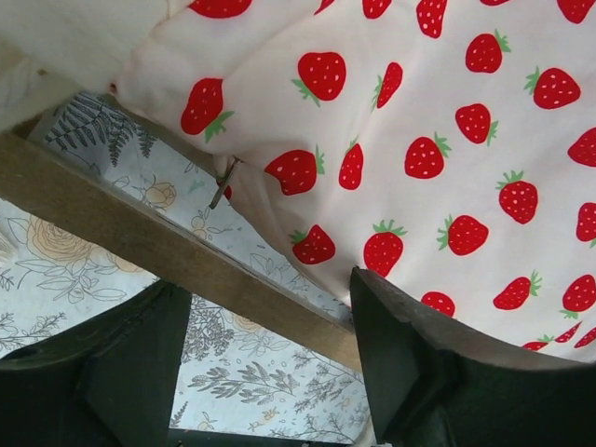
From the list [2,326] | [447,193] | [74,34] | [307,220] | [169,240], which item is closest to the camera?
[74,34]

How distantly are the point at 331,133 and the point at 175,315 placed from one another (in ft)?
0.241

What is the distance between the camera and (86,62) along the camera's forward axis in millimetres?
76

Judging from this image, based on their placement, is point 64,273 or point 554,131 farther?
point 64,273

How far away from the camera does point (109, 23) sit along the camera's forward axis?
0.075 m

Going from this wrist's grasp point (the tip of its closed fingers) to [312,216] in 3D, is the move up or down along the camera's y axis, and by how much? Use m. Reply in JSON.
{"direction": "up", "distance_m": 0.023}

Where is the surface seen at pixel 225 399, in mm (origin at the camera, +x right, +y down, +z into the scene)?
(-58, 141, 317)

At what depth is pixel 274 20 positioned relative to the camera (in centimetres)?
9.8

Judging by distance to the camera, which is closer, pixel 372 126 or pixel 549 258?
pixel 372 126

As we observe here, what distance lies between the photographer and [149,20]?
0.265 ft

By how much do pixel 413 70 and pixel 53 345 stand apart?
0.474 ft

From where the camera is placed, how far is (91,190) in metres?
0.091

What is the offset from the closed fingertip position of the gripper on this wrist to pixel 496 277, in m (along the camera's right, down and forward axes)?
(0.091, 0.002, 0.019)

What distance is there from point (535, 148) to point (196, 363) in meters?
0.253

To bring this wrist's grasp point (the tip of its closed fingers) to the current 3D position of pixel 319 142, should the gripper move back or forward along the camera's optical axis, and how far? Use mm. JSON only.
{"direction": "back", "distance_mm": 29}

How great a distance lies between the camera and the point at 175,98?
0.091 meters

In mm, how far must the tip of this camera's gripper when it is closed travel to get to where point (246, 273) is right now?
31

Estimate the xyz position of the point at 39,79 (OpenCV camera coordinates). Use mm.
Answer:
(-50, -28, 74)

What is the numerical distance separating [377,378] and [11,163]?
0.349 ft

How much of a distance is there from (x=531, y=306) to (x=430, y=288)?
0.051 metres

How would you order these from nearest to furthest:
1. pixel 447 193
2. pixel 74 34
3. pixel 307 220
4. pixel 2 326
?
1. pixel 74 34
2. pixel 307 220
3. pixel 447 193
4. pixel 2 326

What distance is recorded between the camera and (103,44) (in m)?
0.076

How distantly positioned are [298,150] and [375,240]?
0.054 meters

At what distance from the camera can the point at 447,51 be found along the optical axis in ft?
0.521

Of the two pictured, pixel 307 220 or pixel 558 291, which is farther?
pixel 558 291

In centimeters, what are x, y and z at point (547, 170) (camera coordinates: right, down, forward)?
(10.2, -2.1, 16.7)

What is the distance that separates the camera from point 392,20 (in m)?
0.139
